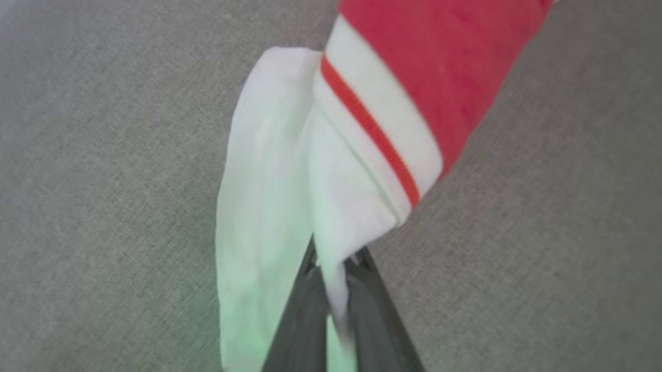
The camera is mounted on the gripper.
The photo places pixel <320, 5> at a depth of 14.1 cm.
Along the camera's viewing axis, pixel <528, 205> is 11.8 cm out.
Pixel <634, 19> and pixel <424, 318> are 17.2 cm apart.
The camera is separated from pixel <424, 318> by 11.5 cm.
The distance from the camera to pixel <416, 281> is 11.6 cm.
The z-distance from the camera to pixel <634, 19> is 12.7 cm.
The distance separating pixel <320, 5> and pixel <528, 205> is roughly 13.2 cm.
